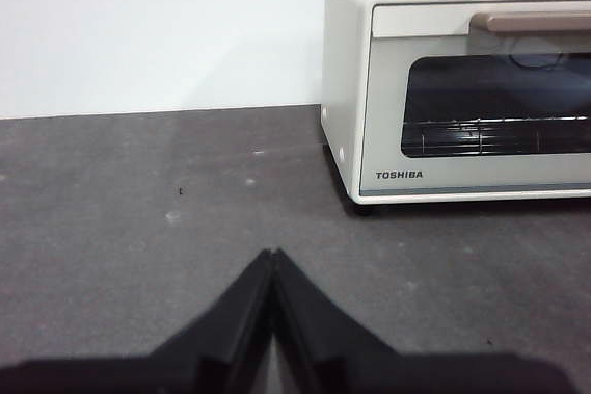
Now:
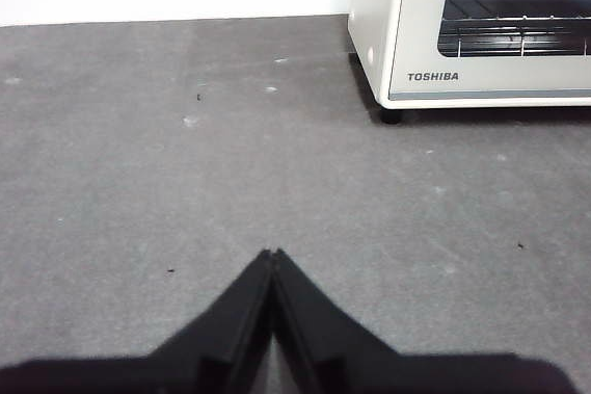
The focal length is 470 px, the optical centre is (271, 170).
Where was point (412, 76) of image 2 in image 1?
[380, 174]
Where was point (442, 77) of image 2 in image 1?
[408, 175]
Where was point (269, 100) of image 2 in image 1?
[249, 193]
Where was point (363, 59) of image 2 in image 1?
[335, 156]
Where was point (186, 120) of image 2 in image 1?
[168, 216]
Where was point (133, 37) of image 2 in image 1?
[117, 130]
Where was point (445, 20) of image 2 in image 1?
[406, 123]
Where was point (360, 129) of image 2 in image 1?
[335, 222]
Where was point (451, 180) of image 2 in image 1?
[422, 274]
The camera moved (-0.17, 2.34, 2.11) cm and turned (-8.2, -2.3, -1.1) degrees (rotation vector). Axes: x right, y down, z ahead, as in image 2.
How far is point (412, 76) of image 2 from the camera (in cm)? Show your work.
In image 1: (380, 174)
Lens distortion: small
Without the rotation = (380, 174) rotated by (8.2, 2.3, 1.1) degrees = (402, 108)
Shift in y = 108 - 76 = 32 px
Pixels from centre = 108 - 170 = -62 px
Depth = (focal length · move down - pixels from centre · move ahead) / shift = (470 · 2.34 - (-62) · 2.11) / 32 = (1099.8 - (-130.82)) / 32 = 1230.62 / 32 = 38.5 cm
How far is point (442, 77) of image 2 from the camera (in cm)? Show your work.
In image 1: (408, 175)
Lens distortion: small
Without the rotation = (408, 175) rotated by (8.2, 2.3, 1.1) degrees = (431, 110)
Shift in y = 110 - 77 = 33 px
Pixels from centre = 110 - 170 = -60 px
Depth = (focal length · move down - pixels from centre · move ahead) / shift = (470 · 2.34 - (-60) · 2.11) / 33 = (1099.8 - (-126.6)) / 33 = 1226.4 / 33 = 37.2 cm
